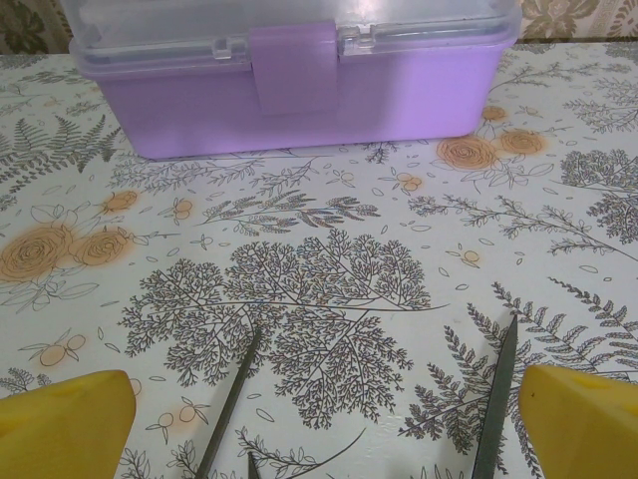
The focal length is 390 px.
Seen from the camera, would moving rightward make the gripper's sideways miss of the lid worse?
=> Yes
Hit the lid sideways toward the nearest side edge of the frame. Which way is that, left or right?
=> Left
